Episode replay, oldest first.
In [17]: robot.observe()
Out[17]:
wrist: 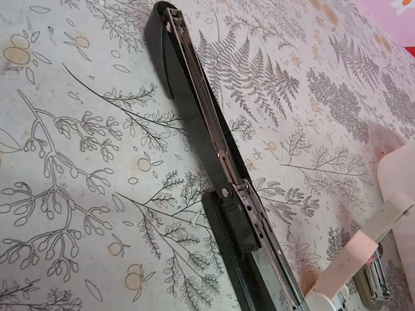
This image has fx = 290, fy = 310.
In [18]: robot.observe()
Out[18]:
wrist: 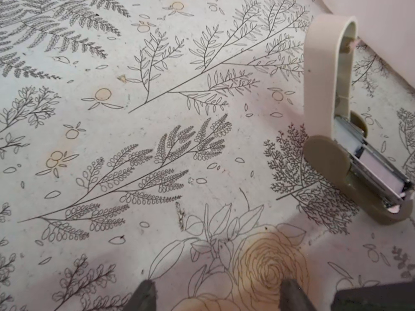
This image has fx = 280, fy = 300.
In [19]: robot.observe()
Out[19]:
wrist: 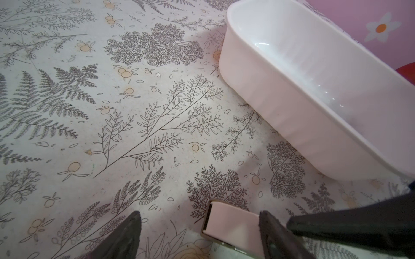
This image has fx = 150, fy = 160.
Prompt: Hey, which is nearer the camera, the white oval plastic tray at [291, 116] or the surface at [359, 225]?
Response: The surface at [359, 225].

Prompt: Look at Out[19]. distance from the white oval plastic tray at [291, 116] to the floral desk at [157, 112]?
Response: ~0.145 m.

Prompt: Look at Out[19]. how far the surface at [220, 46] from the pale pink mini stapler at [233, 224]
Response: ~0.241 m.

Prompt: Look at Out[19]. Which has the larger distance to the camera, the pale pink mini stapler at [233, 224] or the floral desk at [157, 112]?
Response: The floral desk.

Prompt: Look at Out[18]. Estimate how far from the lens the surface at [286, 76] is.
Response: ~0.189 m.

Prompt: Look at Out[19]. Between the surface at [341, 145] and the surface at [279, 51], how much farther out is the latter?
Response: ~0.122 m.

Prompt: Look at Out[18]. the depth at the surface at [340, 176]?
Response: ~0.152 m.

